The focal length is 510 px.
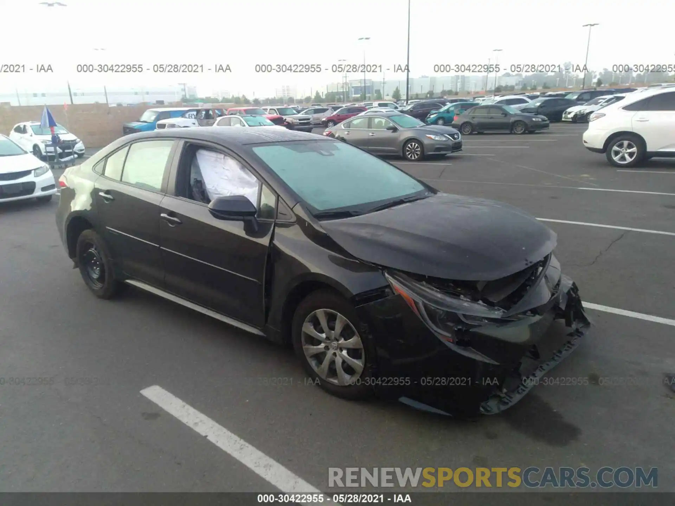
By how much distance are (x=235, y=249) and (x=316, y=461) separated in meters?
1.59

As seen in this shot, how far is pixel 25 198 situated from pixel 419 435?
32.0 feet

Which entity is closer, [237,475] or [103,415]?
[237,475]

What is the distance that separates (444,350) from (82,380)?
2.63 m

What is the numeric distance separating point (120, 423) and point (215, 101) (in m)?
72.9

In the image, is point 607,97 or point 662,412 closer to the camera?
point 662,412

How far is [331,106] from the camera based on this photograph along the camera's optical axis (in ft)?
128

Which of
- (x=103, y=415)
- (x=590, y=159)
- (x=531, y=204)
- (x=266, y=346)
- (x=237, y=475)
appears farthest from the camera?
(x=590, y=159)

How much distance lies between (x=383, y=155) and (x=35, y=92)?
29462mm

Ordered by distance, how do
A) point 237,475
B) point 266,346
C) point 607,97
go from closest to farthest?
point 237,475, point 266,346, point 607,97

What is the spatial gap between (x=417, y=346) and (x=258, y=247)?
1338 millimetres

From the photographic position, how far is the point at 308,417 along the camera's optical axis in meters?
3.23

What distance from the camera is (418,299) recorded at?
2.91m

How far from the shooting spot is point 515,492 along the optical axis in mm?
2607

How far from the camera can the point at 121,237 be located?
4.70 m

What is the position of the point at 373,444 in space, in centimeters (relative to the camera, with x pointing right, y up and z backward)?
(21, -110, -296)

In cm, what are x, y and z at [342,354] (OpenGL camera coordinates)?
(3, -64, -326)

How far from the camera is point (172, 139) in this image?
173 inches

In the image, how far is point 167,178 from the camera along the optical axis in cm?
430

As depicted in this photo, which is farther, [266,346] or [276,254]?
[266,346]

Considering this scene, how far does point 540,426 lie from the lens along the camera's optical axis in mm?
3064

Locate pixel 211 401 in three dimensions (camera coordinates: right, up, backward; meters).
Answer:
(-0.85, -0.99, -3.44)

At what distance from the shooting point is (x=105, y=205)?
15.8ft
